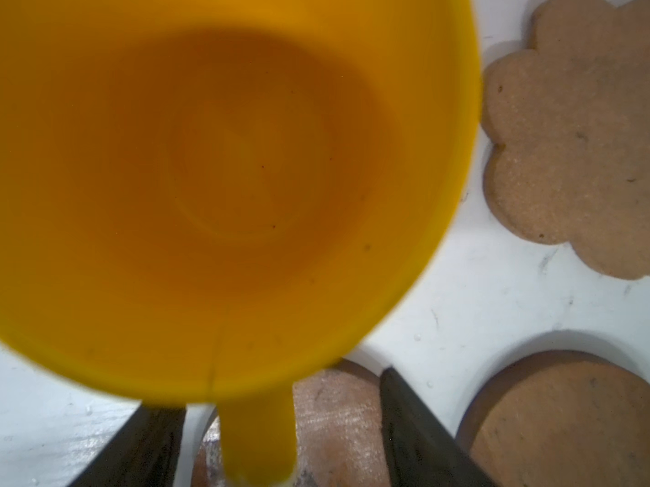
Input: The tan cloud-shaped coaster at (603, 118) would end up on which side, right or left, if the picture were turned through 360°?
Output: right
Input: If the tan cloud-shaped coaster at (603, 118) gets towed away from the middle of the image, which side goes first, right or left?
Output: right
